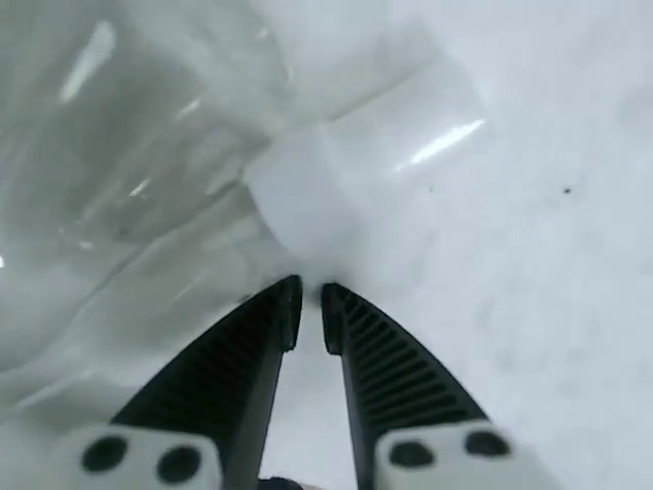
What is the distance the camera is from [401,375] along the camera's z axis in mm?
97

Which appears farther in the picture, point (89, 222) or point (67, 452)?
point (89, 222)

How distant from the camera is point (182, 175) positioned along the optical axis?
118 mm

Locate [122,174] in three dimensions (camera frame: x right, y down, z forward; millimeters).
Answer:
(-55, -18, 119)

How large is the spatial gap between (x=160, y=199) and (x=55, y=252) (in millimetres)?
36

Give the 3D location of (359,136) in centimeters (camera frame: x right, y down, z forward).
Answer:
(0.5, -2.5, 10.5)

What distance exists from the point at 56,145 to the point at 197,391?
72mm

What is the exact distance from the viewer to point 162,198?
4.74 inches

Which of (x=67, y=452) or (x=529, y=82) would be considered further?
(x=529, y=82)

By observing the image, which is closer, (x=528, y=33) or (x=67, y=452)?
(x=67, y=452)

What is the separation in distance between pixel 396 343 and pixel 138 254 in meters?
0.076

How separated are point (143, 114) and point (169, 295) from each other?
55mm

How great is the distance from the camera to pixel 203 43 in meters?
0.104

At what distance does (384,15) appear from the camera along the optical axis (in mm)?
99

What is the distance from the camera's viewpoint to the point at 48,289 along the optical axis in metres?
0.132

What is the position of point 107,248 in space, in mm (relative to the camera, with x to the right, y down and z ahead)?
(-64, 1, 128)

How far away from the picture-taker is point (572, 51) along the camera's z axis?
10.0 centimetres

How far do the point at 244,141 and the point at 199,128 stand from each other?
0.44 inches

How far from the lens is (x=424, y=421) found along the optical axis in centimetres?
8.6

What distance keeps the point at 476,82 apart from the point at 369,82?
2.4 cm

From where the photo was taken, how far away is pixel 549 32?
98 mm
